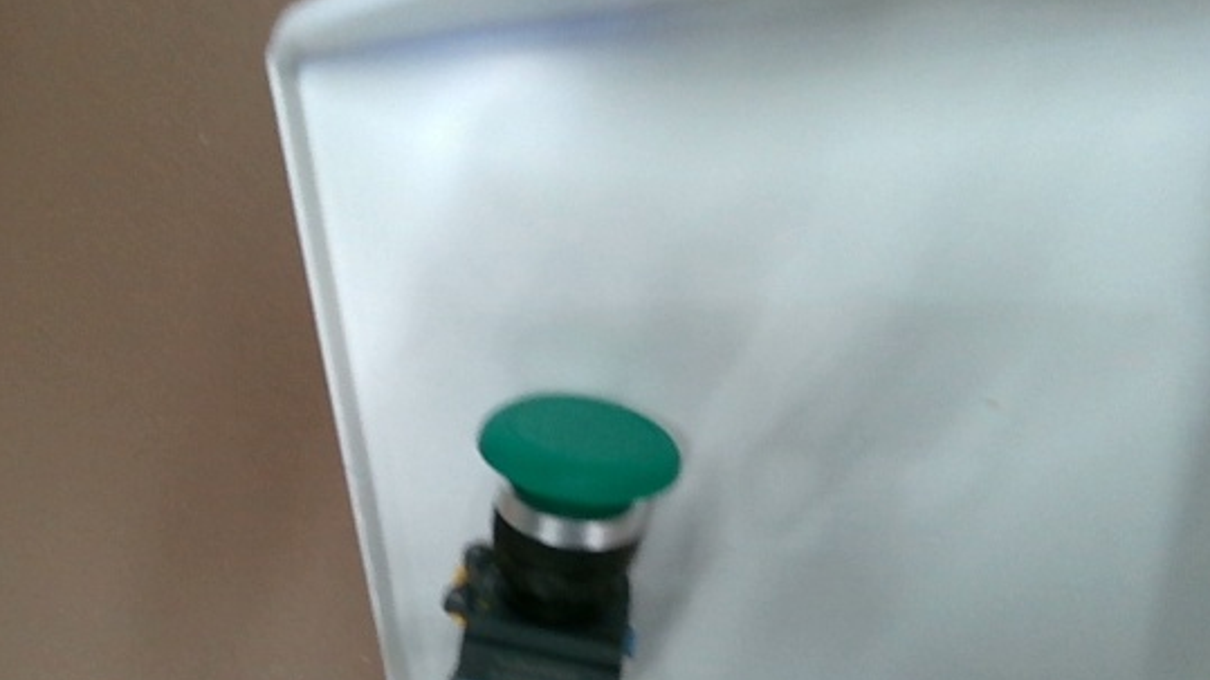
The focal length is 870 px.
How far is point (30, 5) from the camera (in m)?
0.247
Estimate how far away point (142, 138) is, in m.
0.255
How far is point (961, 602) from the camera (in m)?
0.264
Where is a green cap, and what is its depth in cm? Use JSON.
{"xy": [578, 456], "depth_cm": 21.9}
